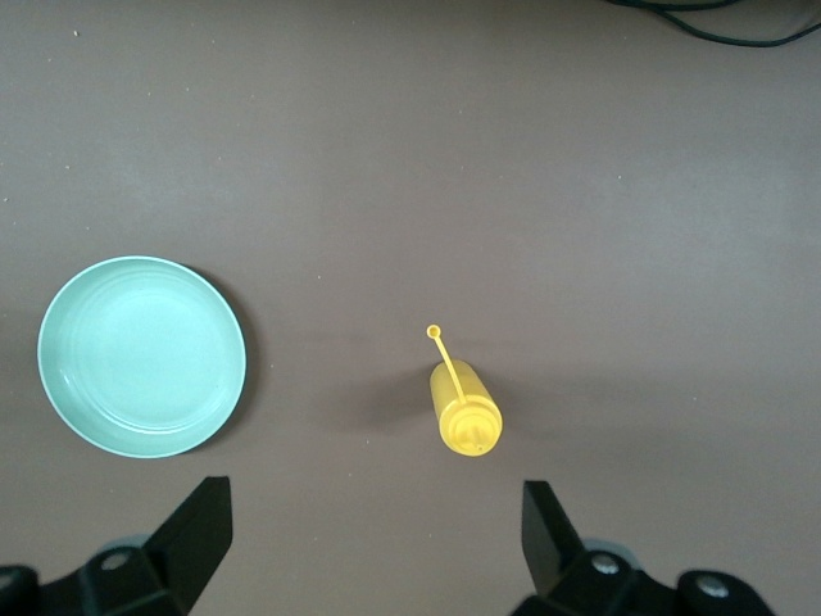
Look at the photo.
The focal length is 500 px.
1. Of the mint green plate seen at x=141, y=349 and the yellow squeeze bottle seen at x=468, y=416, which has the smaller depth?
yellow squeeze bottle
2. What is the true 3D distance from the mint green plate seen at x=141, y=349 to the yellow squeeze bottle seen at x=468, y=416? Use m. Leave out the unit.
0.342
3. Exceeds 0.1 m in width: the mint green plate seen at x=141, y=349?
yes
